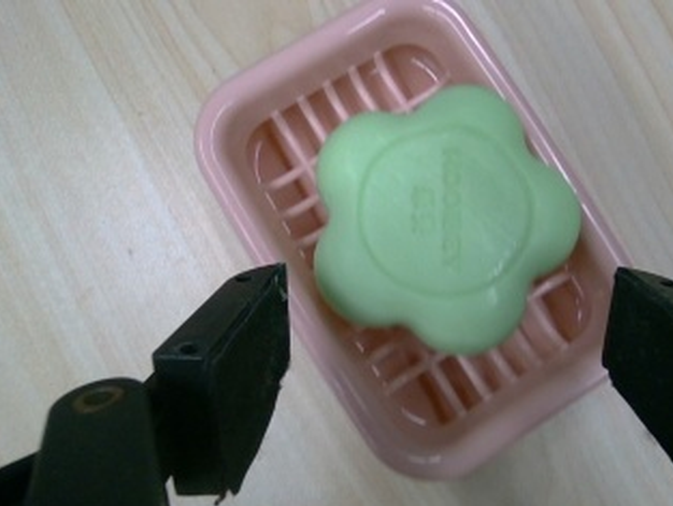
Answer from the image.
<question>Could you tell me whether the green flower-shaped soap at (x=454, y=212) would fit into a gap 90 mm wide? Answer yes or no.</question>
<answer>yes</answer>
